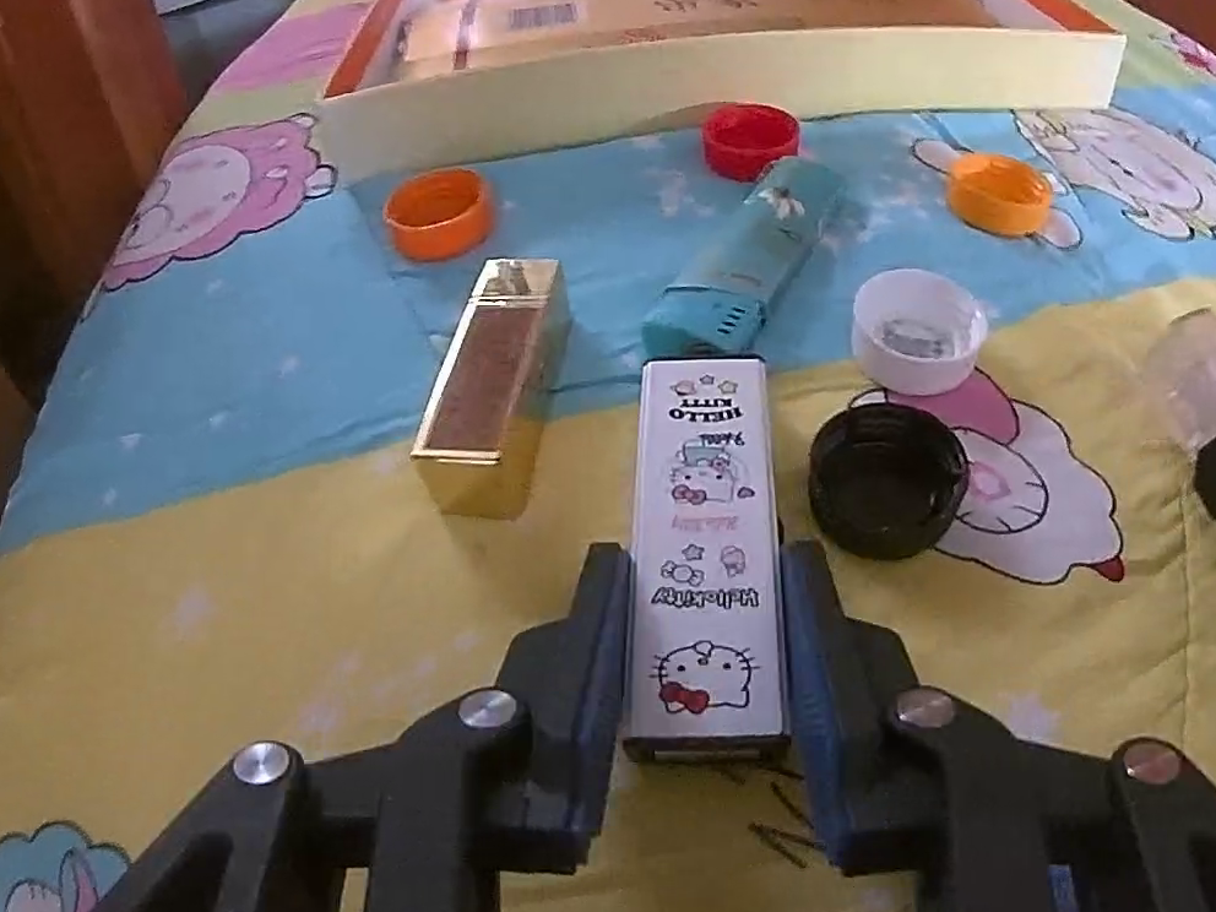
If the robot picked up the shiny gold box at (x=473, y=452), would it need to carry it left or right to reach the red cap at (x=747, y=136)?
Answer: right
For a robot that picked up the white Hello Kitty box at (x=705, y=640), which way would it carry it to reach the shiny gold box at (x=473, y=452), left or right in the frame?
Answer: left
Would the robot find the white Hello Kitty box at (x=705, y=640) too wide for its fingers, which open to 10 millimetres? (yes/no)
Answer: yes
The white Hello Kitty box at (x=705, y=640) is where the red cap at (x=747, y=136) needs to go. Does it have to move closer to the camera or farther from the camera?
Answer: closer
